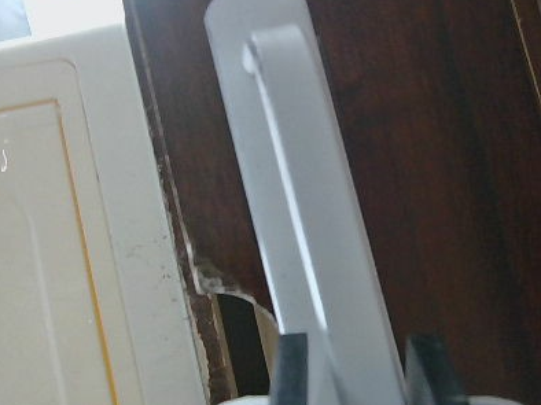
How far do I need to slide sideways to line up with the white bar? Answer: 0.009 m to the left.
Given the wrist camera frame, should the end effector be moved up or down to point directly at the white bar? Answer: Up.
